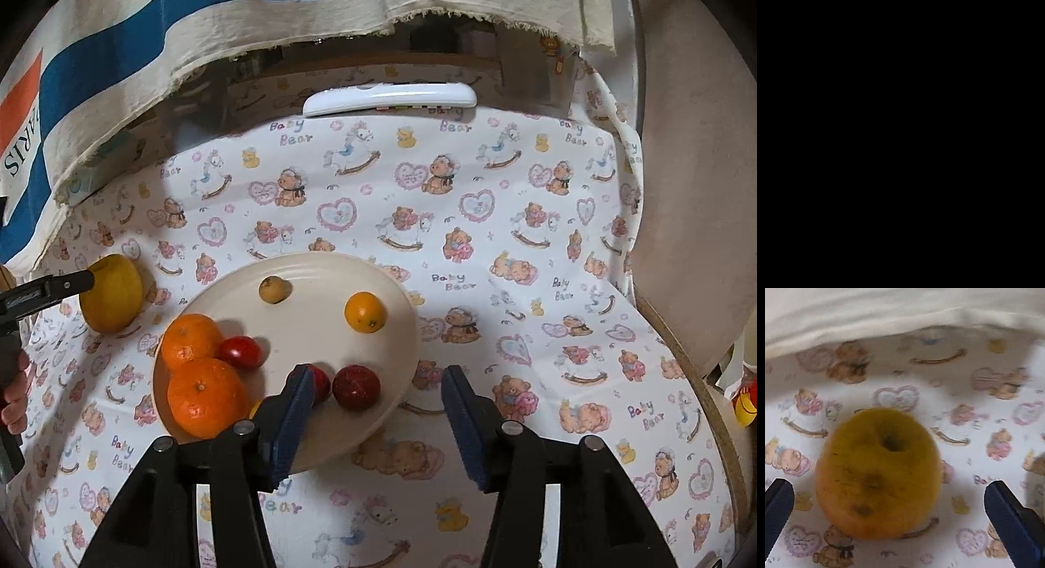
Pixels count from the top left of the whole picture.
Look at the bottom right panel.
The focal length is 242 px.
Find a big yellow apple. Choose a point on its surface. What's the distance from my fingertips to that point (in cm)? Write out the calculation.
Where the fingertips would meet: at (886, 476), depth: about 13.1 cm
Big yellow apple: at (879, 471), depth: about 12.6 cm
Forward = object depth - fingertip depth = 12.6 - 13.1 = -0.5 cm
Right of the fingertips: about -0.4 cm
Down from the fingertips: about -0.4 cm
Straight-line distance = sqrt(forward^2 + right^2 + down^2) = sqrt((-0.5)^2 + (-0.4)^2 + (-0.4)^2) = 0.8 cm
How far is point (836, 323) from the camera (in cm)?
8.7
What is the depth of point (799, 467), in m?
0.20
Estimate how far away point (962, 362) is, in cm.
16.6
